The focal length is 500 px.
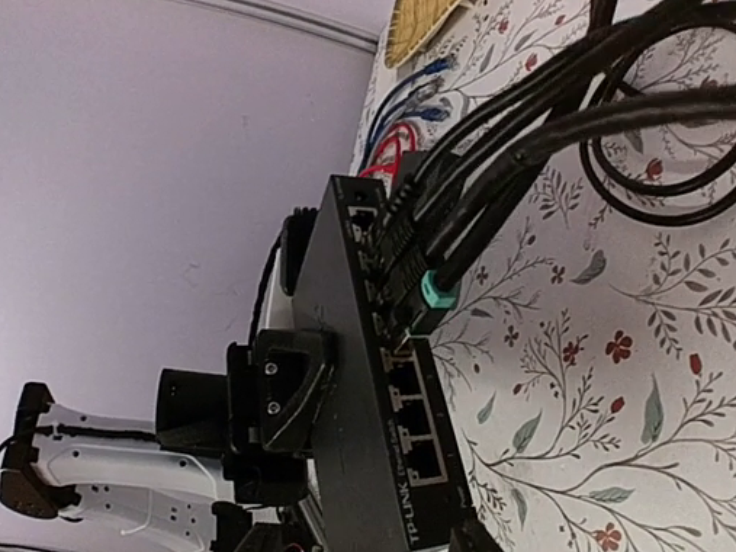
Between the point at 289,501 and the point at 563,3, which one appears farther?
the point at 289,501

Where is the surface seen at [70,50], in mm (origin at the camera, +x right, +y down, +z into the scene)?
(-481, -371, 647)

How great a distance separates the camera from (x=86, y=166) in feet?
2.221

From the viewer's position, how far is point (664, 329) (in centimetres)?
20.4

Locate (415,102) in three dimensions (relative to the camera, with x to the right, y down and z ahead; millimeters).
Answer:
(52, -189, 516)

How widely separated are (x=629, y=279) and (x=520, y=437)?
0.387 feet

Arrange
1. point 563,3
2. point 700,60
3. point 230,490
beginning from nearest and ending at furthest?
point 700,60 < point 563,3 < point 230,490

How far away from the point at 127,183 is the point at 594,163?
67.5 cm

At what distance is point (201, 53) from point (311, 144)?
9.61 inches

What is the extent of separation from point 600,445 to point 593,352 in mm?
50

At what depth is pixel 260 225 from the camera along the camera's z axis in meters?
0.783

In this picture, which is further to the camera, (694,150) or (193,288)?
(193,288)

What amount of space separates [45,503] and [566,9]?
601mm

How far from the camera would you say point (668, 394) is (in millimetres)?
193

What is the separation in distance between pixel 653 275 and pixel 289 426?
0.639 ft

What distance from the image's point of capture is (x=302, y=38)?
78.0 centimetres

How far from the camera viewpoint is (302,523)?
59.3 centimetres

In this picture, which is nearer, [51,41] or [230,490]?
[230,490]

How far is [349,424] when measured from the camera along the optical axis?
18.3 cm

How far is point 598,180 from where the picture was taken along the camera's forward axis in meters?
0.260

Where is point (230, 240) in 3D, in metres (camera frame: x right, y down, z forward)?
(-0.220, -0.057, 0.767)

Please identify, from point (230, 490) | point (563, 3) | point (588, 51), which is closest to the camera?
point (588, 51)

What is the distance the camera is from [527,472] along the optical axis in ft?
0.878
